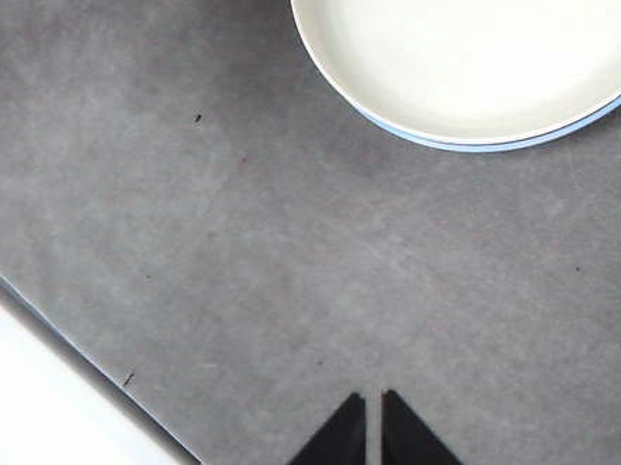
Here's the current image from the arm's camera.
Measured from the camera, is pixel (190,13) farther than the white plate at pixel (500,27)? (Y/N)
Y.
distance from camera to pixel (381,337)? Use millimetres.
About 319 mm.
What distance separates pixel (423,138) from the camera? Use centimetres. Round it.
About 32 cm.
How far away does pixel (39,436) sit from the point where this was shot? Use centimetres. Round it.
About 38 cm.
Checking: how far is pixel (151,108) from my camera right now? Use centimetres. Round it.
About 40 cm.
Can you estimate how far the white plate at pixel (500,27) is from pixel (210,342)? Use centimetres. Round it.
About 23 cm.
